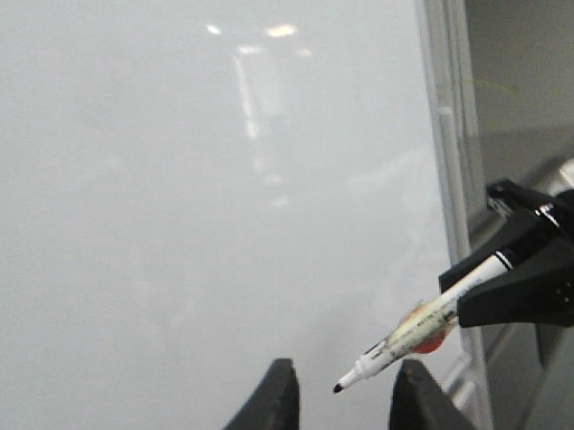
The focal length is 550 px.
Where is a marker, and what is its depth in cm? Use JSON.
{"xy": [430, 319], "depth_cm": 31.8}
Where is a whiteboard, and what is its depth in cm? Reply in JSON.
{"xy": [214, 207], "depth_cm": 36.5}
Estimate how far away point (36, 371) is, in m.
0.271
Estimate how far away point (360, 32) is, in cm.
51.2
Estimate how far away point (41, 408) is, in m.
0.273
